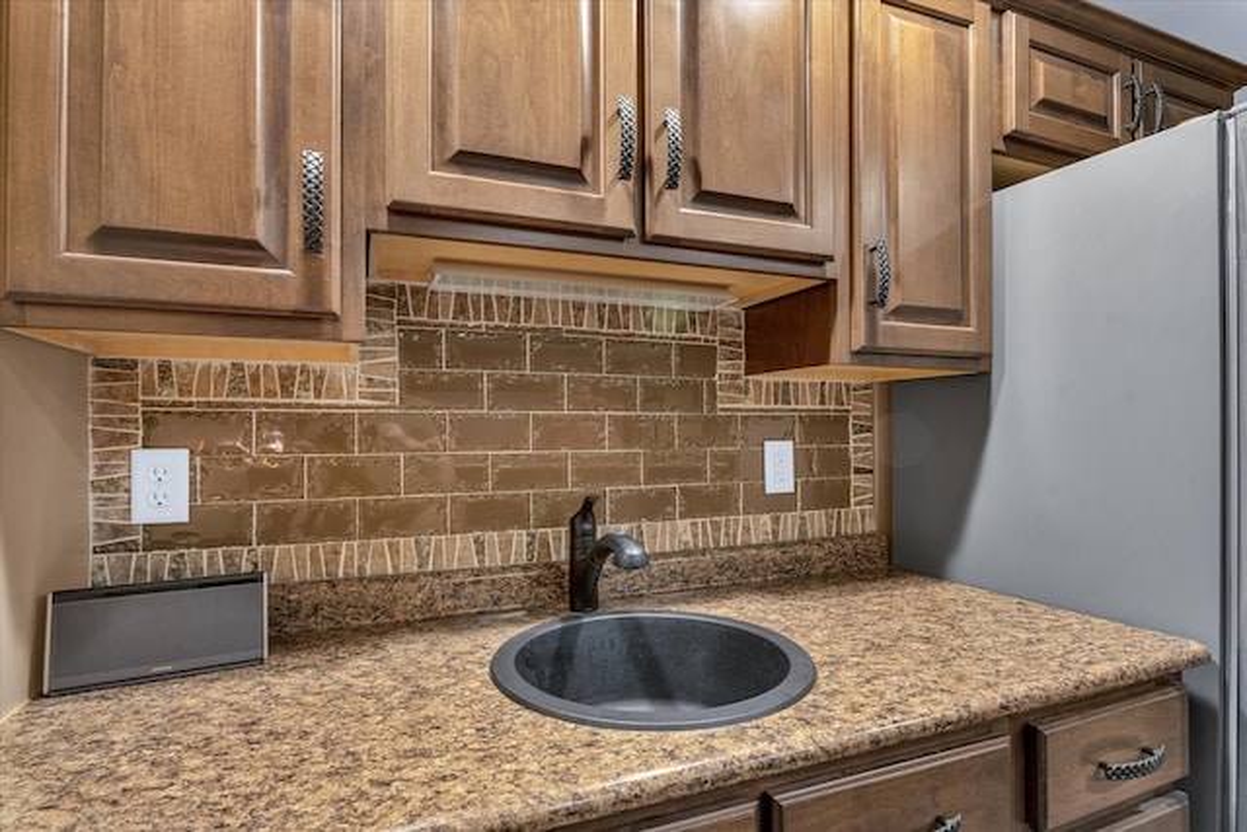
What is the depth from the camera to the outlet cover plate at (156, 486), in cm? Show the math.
Opposite edges: (160, 448), (160, 524)
Physical size across the view ≈ 12.7 cm
Size in pixels = 524 − 448 = 76 px
Focal length ≈ 660 px
Depth = focal length × physical size ÷ size in pixels = 660 × 12.7 ÷ 76 = 110.3 cm
